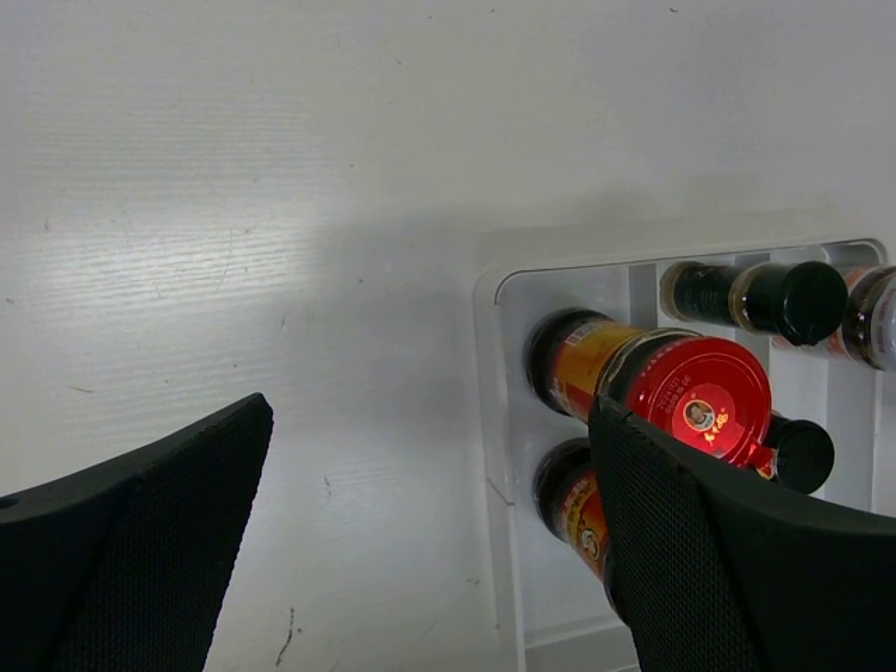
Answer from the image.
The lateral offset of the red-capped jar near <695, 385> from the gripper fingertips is 4.1 in to the right.
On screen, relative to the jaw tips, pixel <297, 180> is higher.
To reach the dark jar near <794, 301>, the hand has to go right.
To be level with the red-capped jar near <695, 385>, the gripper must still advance 1.8 in.
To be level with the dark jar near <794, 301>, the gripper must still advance 4.0 in.
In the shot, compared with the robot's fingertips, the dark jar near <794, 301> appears higher.
